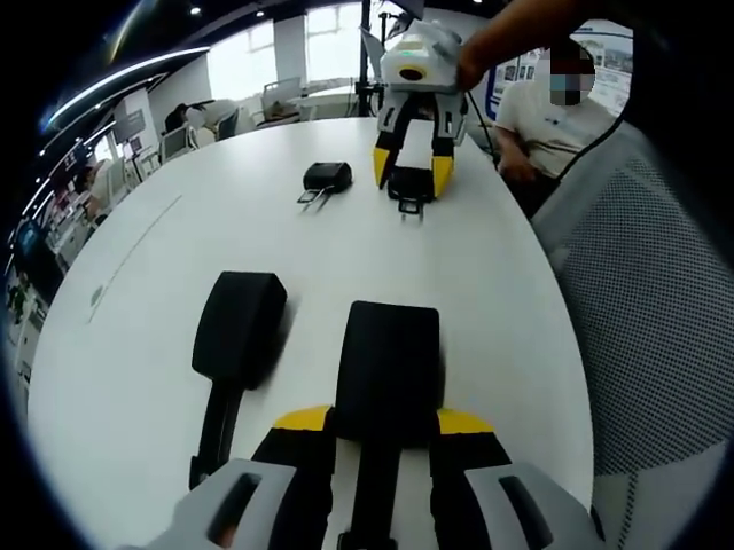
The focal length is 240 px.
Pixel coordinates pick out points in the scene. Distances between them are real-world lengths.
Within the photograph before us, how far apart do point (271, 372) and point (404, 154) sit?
1.234 ft

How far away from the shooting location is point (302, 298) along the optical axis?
0.174m

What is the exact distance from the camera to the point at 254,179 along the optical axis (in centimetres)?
32.0

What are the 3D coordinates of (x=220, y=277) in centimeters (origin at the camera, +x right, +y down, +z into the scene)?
(-11.3, -1.2, 14.7)

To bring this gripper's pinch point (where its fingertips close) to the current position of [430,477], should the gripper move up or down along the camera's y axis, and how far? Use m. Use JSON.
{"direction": "down", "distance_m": 0.038}

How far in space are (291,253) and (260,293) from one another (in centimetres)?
7.3

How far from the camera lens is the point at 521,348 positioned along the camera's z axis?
5.74 inches

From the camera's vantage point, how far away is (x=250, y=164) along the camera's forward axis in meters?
0.371

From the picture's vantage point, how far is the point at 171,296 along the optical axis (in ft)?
0.578

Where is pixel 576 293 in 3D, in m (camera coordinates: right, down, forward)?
(0.200, -0.001, 0.186)

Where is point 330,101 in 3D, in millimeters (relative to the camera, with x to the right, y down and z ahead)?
(-397, -1624, 1529)

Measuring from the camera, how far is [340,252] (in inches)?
8.00

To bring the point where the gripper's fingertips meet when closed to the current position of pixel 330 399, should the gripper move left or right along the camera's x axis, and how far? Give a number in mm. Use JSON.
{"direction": "left", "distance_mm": 31}

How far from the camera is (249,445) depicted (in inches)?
4.25

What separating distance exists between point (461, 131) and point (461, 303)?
0.189 metres

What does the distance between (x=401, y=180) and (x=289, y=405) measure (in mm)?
236

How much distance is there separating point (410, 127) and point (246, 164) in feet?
1.269

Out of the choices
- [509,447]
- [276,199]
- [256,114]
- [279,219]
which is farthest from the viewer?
[256,114]

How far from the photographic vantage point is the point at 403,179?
24.3 centimetres

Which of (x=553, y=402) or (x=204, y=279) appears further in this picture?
(x=204, y=279)

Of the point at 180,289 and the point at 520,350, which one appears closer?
the point at 520,350

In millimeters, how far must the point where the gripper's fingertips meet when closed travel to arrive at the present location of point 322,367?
48

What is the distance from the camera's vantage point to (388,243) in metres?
0.210

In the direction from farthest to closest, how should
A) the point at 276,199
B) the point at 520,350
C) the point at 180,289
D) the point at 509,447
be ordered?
the point at 276,199 → the point at 180,289 → the point at 520,350 → the point at 509,447

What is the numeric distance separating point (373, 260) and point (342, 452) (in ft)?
0.469

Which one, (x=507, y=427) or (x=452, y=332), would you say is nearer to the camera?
(x=507, y=427)

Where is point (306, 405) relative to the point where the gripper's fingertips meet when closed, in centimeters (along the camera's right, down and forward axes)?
(-4.5, 0.5, 1.1)
